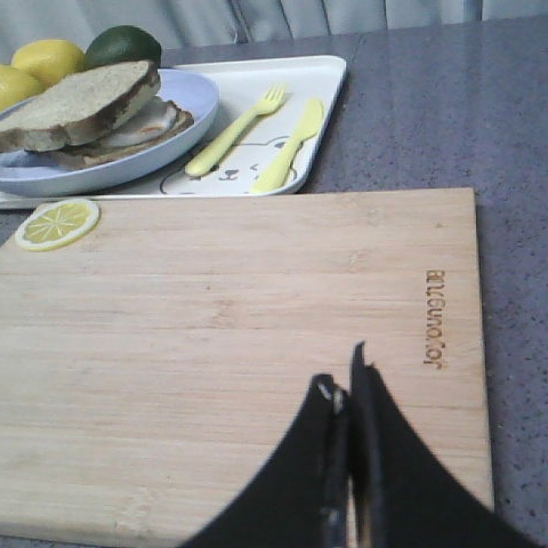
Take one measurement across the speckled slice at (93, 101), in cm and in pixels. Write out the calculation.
True span: about 14.3 cm
Opposite edges: (9, 152), (155, 64)
Span in the image = sqrt((155 - 9)^2 + (152 - 64)^2) = 170 px
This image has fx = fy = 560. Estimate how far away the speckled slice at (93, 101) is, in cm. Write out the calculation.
Distance = focal length * true span / span in the image = 560 * 14.3 / 170 = 47.1 cm
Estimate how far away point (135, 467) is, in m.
0.248
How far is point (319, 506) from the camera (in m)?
0.069
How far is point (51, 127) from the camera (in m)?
0.436
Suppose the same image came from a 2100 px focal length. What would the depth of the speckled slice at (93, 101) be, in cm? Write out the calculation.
Distance = focal length * true span / span in the image = 2100 * 14.3 / 170 = 176.6 cm
